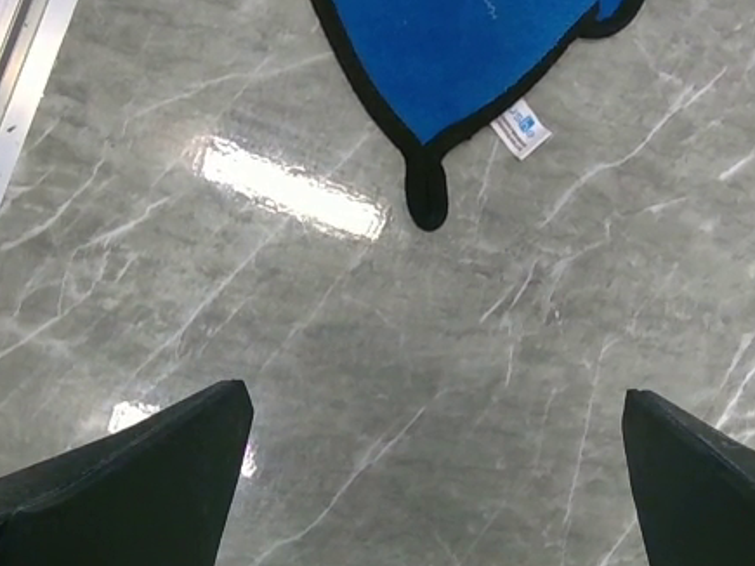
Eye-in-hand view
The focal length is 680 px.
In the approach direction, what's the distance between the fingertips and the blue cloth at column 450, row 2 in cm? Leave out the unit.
22.9
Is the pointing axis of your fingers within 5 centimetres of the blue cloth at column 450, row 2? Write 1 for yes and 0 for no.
1
